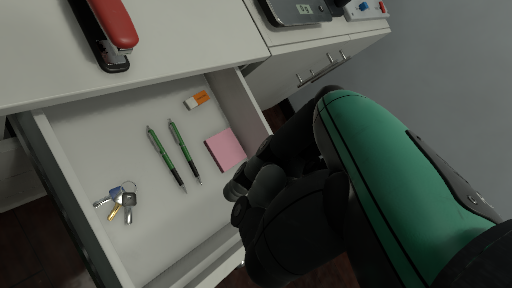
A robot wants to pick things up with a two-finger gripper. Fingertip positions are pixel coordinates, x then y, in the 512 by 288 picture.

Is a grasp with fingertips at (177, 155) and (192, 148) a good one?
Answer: Yes

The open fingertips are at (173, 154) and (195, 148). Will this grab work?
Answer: Yes

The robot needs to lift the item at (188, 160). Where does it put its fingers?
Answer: [[177, 154], [192, 148]]

